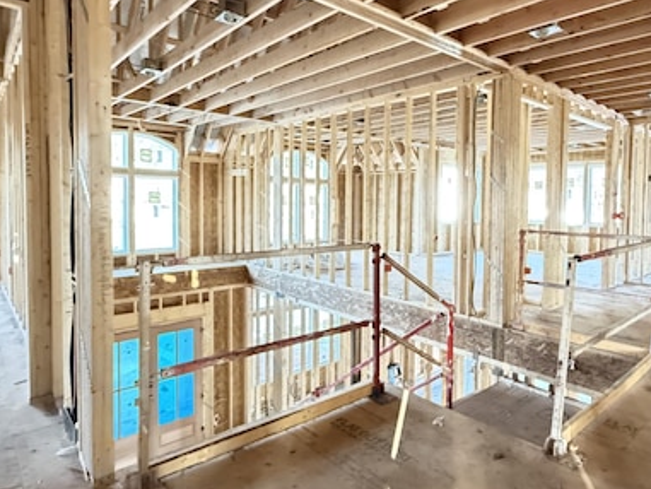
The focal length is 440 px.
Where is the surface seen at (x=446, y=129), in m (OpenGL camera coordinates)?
(2.56, 2.41, -8.61)

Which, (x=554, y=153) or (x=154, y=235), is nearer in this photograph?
(x=554, y=153)

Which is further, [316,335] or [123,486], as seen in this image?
[316,335]

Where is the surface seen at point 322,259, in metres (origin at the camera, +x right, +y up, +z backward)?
(0.02, -0.23, -7.64)

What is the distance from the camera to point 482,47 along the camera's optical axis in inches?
155

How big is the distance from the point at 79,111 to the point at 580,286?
22.1 ft

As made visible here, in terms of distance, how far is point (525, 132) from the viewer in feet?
16.0

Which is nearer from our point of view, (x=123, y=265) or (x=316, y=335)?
(x=316, y=335)

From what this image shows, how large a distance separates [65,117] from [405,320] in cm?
405

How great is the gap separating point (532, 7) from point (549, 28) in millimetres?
276

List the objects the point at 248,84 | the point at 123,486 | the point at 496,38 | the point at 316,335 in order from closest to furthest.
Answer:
the point at 123,486
the point at 316,335
the point at 496,38
the point at 248,84

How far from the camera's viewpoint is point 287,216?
27.8 feet

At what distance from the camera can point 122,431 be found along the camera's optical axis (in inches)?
375

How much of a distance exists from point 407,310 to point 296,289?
2.66m

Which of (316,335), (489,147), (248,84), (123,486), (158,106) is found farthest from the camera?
(158,106)

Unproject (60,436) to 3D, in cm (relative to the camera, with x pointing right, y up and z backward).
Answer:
(-142, -105, -275)

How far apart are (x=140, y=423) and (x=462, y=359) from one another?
20.5ft

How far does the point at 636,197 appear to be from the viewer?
6.46 m

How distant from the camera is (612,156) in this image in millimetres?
6089

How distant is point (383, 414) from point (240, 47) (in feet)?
12.4

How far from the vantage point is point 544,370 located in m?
4.06

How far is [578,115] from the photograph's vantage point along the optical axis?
5504 millimetres

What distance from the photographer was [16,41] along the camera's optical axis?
4.61 metres
